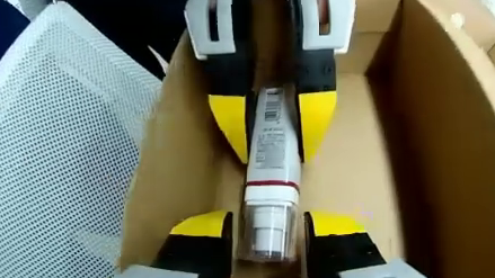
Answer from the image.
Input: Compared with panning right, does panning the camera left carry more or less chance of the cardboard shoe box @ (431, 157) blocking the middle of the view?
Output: Less
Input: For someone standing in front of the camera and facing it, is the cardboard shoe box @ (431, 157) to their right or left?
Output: Left
